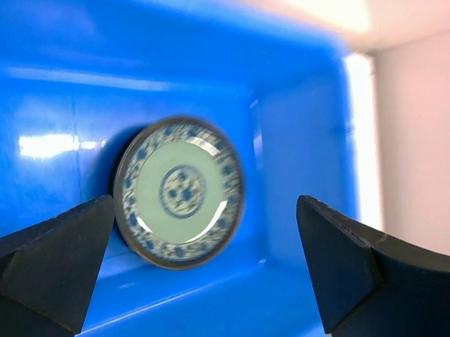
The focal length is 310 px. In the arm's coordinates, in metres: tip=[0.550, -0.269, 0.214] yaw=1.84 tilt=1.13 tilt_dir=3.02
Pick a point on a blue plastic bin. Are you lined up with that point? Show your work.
Blue plastic bin: pixel (79, 58)
Going straight down, the gripper lands at: (93, 201)
Offset right in the picture ≈ -0.024 m
Offset up in the picture ≈ 0.122 m
Picture right, in the arm's axes = (cos(yaw), sin(yaw)) = (cos(1.84), sin(1.84)) = (-0.266, 0.964)
Picture up, in the arm's axes = (-sin(yaw), cos(yaw)) = (-0.964, -0.266)
Move = offset right · picture right + offset up · picture up = -0.024 · (-0.266, 0.964) + 0.122 · (-0.964, -0.266) = (-0.111, -0.056) m
Target = tip + move = (0.550, -0.269) + (-0.111, -0.056) = (0.439, -0.325) m
Distance to move = √((-0.111)² + (-0.056)²) = 0.124 m
Lined up (within 0.02 m)? 0.124 ≥ 0.02, so no
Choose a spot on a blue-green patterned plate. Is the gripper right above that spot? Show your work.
Blue-green patterned plate: pixel (179, 193)
Going straight down, the gripper lands at: (93, 201)
Offset right in the picture ≈ 0.076 m
Offset up in the picture ≈ 0.008 m
Picture right, in the arm's axes = (cos(yaw), sin(yaw)) = (cos(1.84), sin(1.84)) = (-0.266, 0.964)
Picture up, in the arm's axes = (-sin(yaw), cos(yaw)) = (-0.964, -0.266)
Move = offset right · picture right + offset up · picture up = 0.076 · (-0.266, 0.964) + 0.008 · (-0.964, -0.266) = (-0.028, 0.071) m
Target = tip + move = (0.550, -0.269) + (-0.028, 0.071) = (0.522, -0.198) m
Distance to move = √((-0.028)² + 0.071²) = 0.076 m
Lined up (within 0.02 m)? 0.076 ≥ 0.02, so no
